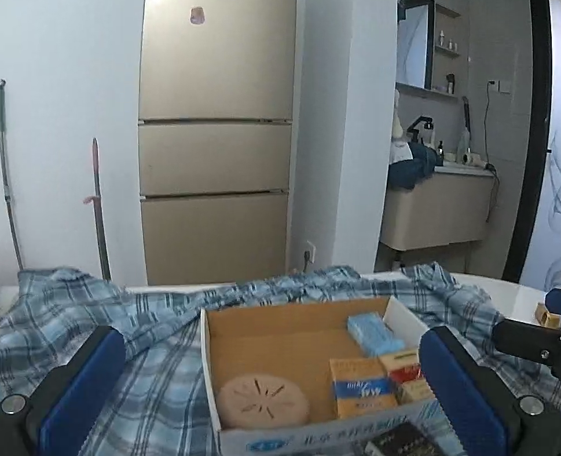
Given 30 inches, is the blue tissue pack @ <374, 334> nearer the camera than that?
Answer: yes
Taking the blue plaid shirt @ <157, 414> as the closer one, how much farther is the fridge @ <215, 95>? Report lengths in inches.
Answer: 31.9
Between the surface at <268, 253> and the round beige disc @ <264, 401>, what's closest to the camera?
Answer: round beige disc @ <264, 401>
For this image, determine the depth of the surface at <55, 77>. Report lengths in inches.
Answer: 49.2
